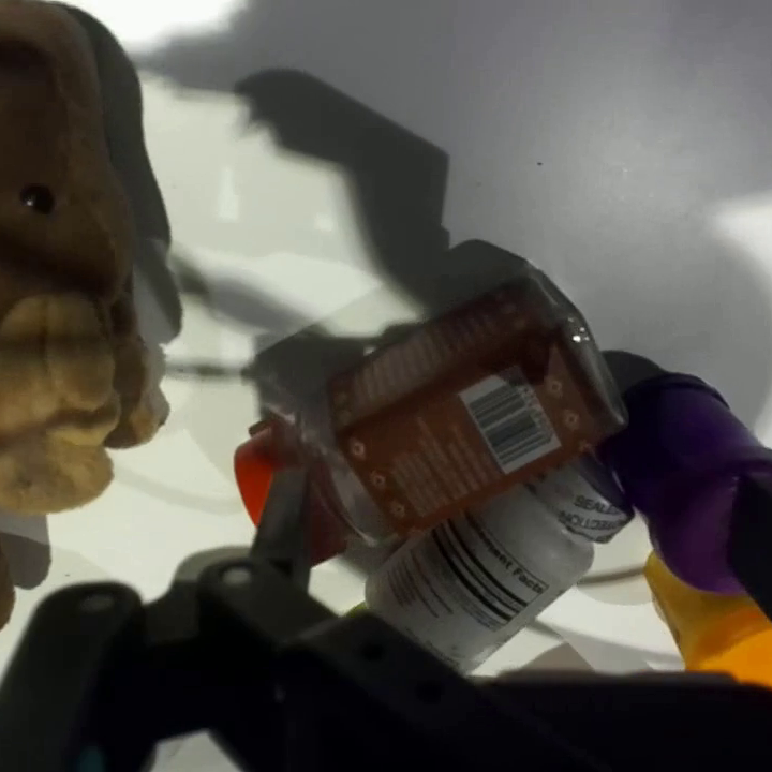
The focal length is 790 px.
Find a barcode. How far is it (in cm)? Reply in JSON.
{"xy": [513, 425], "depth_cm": 21.2}
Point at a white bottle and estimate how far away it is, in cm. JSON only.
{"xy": [479, 572], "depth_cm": 23.6}
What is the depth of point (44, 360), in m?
0.178
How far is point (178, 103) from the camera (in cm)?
20.7
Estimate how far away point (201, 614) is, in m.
0.111
